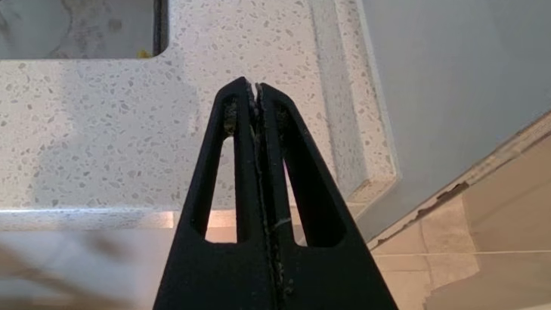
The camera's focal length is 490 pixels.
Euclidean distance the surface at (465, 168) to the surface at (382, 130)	61 millimetres
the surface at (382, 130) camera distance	252 millimetres
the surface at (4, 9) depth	532 millimetres
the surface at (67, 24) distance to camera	536 millimetres
